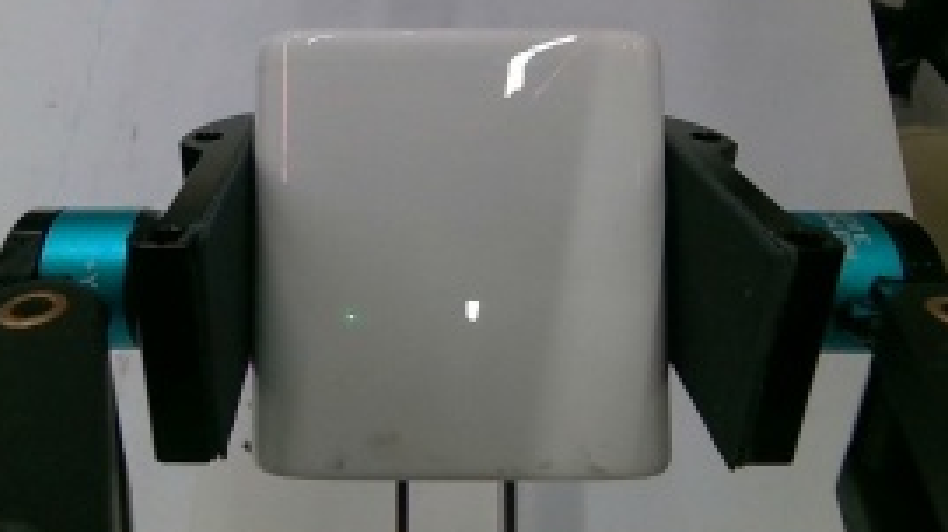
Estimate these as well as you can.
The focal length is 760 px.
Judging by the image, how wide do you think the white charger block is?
roughly 4.6cm

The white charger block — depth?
roughly 8.8cm

